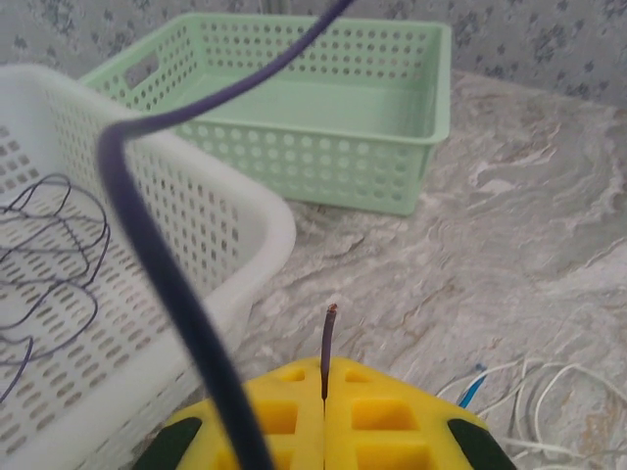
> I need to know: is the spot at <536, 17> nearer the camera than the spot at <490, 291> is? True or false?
false
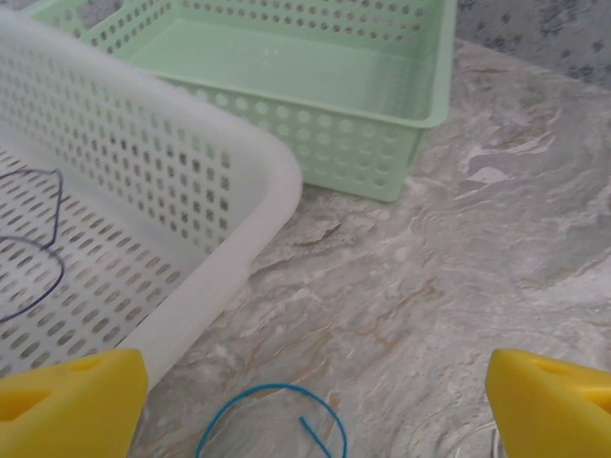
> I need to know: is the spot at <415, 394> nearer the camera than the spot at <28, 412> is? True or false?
false
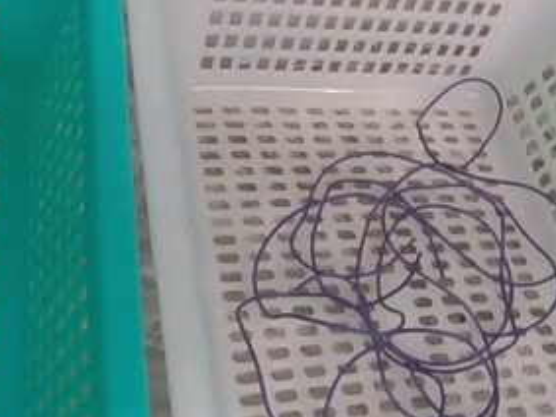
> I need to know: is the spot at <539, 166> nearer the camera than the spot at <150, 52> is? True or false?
false
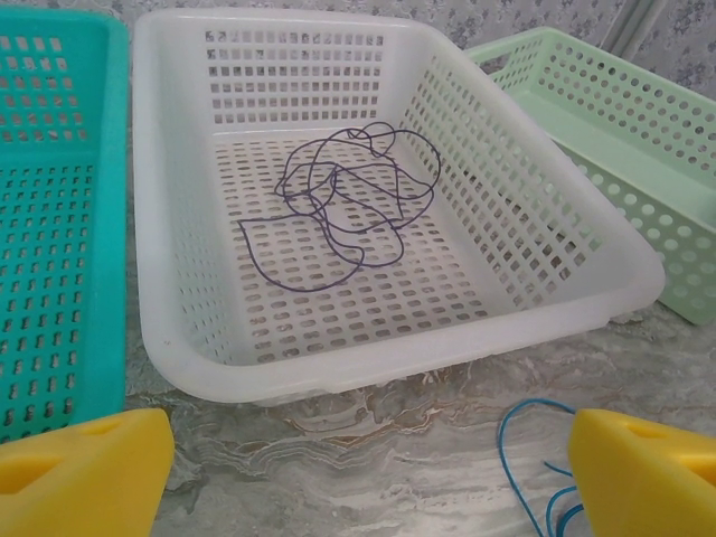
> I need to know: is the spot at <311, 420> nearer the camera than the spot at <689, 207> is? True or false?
true
